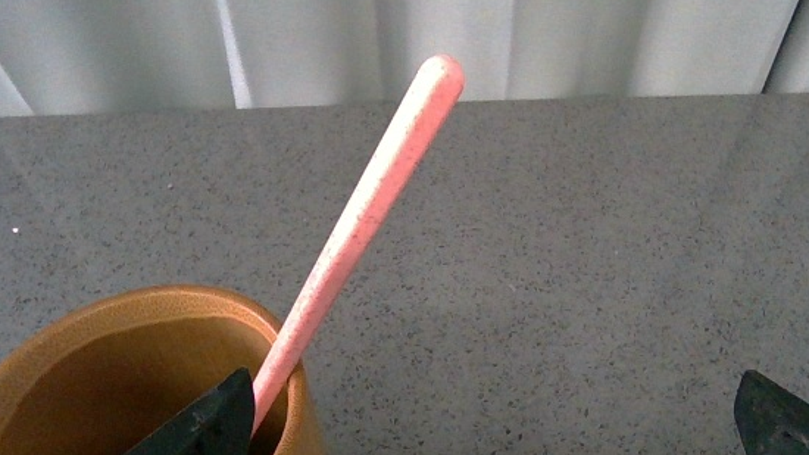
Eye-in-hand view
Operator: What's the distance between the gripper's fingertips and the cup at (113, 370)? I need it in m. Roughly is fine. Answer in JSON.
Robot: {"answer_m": 0.12}
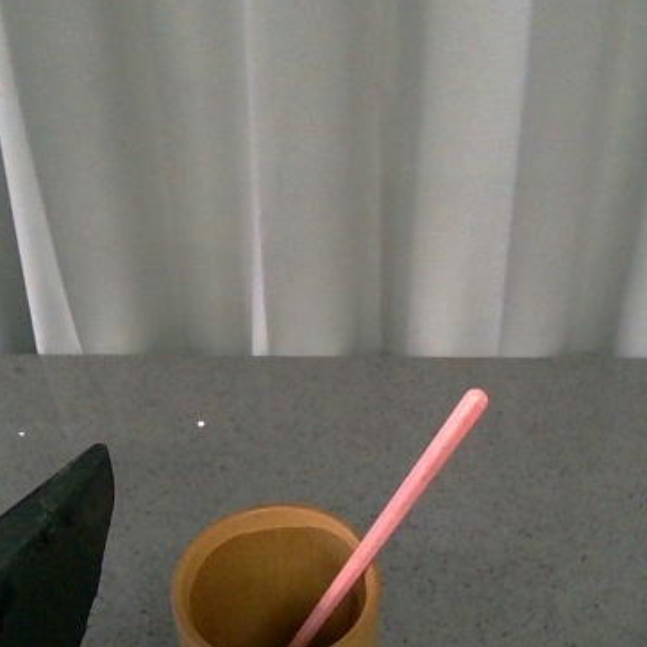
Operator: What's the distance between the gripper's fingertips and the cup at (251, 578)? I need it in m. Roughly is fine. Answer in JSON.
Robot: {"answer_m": 0.24}
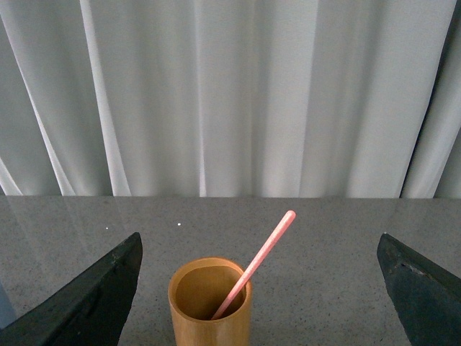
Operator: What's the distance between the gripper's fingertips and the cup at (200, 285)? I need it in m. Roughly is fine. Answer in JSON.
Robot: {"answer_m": 0.24}
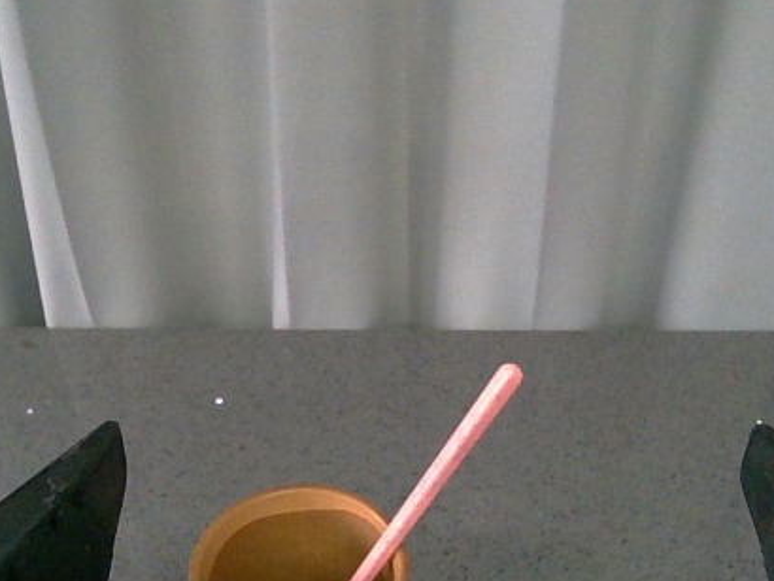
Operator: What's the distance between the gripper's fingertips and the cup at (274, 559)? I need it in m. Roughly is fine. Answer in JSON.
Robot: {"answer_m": 0.24}
